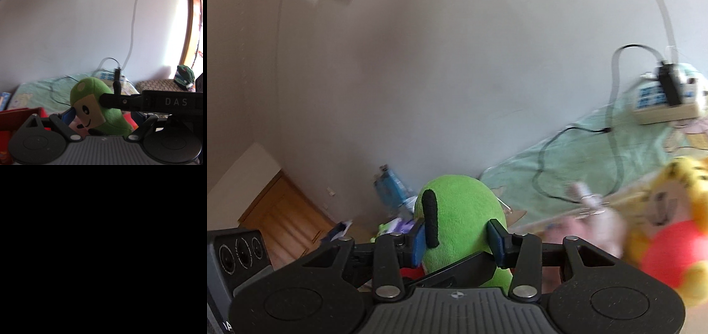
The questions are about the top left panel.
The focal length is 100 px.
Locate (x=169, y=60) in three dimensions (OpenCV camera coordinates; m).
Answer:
(0.733, -0.242, 0.870)

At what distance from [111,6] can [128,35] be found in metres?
0.241

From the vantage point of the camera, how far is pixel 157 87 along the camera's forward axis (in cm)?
76.8

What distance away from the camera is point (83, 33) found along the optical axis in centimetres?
53.0

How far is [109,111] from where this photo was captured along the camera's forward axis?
0.412 feet

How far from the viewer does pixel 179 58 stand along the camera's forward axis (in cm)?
90.2

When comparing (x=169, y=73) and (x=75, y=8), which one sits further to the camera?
(x=169, y=73)

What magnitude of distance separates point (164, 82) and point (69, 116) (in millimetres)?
975

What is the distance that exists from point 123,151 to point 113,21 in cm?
64.9

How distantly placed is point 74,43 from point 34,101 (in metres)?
0.400

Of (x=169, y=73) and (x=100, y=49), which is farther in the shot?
(x=169, y=73)

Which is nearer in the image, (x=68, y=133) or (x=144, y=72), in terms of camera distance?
(x=68, y=133)

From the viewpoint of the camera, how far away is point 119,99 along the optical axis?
0.108 meters

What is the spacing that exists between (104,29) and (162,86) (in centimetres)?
68.4

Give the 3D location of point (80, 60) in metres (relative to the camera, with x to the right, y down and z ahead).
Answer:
(-0.134, -0.142, 0.618)

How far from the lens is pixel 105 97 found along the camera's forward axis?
0.396ft

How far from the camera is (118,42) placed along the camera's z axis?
0.623 metres

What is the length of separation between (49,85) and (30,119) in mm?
527

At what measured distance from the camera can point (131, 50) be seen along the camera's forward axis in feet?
2.255

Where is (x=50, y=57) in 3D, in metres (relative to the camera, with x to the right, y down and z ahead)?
(-0.315, -0.156, 0.542)

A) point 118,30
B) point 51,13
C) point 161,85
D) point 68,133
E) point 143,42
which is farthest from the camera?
point 161,85

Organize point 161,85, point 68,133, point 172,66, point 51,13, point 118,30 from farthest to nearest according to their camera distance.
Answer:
point 172,66
point 161,85
point 118,30
point 51,13
point 68,133

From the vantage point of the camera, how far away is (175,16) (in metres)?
0.592
